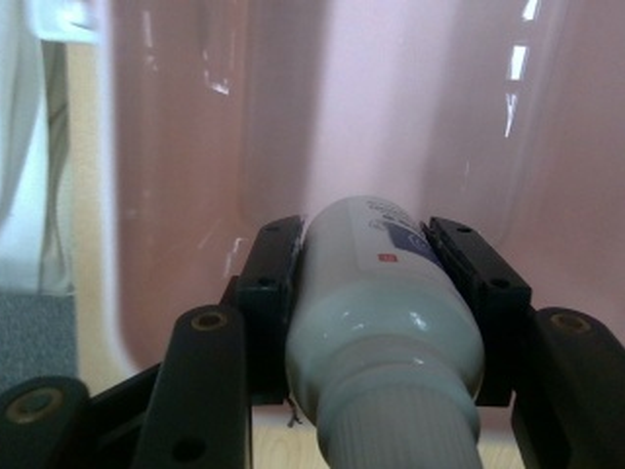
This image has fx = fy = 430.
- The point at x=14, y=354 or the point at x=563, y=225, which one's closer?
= point at x=563, y=225
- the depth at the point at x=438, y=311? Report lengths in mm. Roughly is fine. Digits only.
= 67
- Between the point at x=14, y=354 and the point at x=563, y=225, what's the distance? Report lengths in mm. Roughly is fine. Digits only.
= 1147
